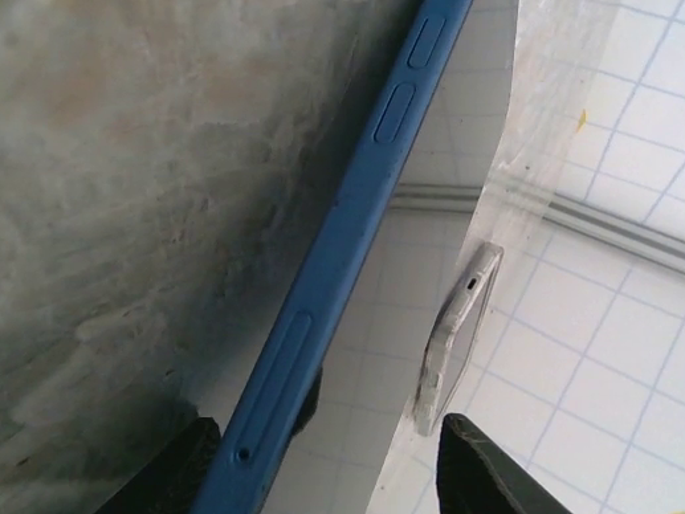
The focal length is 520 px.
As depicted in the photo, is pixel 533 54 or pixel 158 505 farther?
pixel 533 54

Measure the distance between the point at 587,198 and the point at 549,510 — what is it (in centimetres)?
66.1

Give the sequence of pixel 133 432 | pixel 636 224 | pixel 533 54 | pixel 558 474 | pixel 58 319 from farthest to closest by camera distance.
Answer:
pixel 636 224 > pixel 558 474 > pixel 533 54 > pixel 133 432 > pixel 58 319

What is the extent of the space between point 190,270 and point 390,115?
0.121ft

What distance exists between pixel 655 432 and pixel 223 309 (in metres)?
0.658

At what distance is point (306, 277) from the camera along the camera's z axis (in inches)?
2.63

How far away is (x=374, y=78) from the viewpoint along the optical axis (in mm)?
94

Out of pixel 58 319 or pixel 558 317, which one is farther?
pixel 558 317

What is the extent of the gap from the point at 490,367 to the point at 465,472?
606 millimetres

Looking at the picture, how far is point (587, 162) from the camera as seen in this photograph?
59.2 centimetres

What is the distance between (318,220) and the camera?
99 mm

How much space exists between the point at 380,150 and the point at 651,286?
0.683 metres

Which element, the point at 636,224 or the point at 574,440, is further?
the point at 636,224

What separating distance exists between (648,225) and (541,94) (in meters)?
0.476

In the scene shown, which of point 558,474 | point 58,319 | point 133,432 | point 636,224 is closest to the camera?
point 58,319

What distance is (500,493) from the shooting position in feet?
0.214

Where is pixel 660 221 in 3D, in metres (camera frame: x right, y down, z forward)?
(0.372, -0.041, 0.619)

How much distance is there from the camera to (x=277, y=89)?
0.071m

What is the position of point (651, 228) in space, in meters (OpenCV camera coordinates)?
(0.373, -0.034, 0.638)

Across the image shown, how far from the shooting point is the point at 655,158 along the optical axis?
1.745 feet

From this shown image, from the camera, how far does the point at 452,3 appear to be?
0.284 feet

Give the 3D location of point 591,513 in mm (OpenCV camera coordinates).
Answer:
(275, 284, 576)

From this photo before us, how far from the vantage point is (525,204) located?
40.2 centimetres
